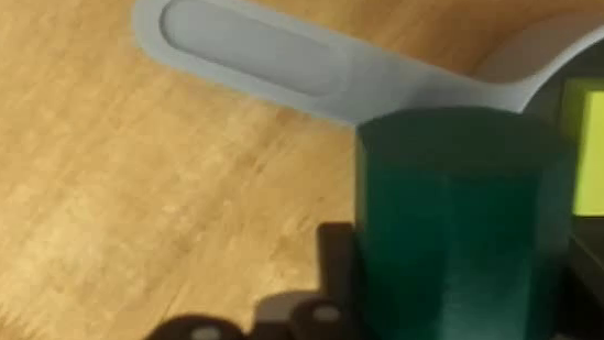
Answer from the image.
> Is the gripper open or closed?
It seems to be partly closed around an object, though its fingers are mostly hidden.
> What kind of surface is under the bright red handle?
The handle is grey, not red; the surface is wooden.
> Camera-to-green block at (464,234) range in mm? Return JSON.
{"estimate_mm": 139}
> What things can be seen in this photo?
Wooden surface, pan-like object with a handle, two blocks, gripper parts
